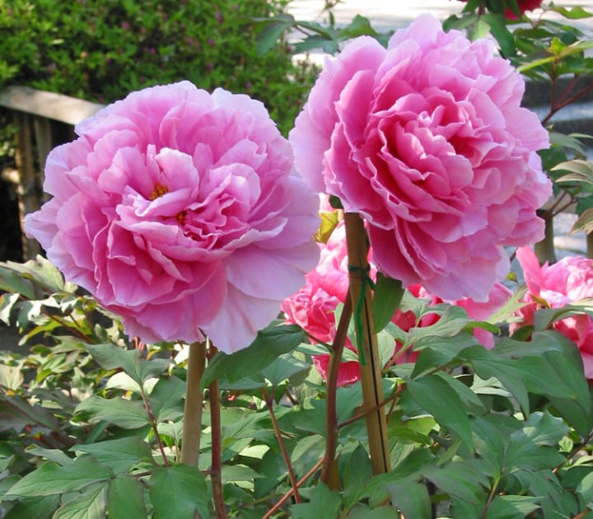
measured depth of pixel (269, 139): 84.3 centimetres
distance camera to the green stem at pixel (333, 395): 90.9 centimetres
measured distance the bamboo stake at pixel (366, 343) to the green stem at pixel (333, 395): 4.1 centimetres
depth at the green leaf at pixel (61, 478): 88.4 centimetres
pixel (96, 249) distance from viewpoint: 80.9 centimetres
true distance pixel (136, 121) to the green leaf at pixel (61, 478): 23.9 centimetres
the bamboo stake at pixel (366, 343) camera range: 91.5 centimetres
